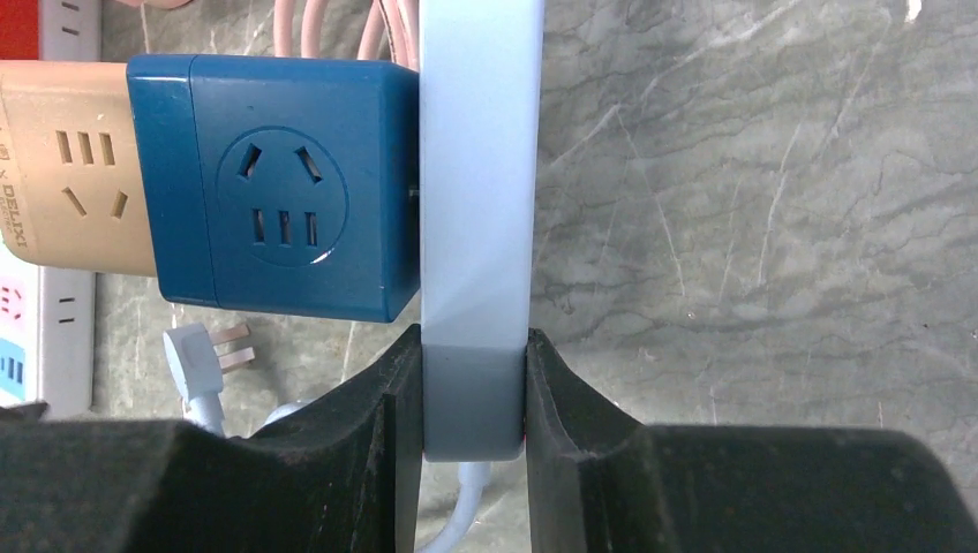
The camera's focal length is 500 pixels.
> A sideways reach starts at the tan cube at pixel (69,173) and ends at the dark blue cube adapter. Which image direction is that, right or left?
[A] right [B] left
A
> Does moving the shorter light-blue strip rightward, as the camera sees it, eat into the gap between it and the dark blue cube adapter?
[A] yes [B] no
B
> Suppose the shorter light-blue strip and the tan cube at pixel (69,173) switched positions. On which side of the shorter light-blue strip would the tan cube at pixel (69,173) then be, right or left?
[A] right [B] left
A
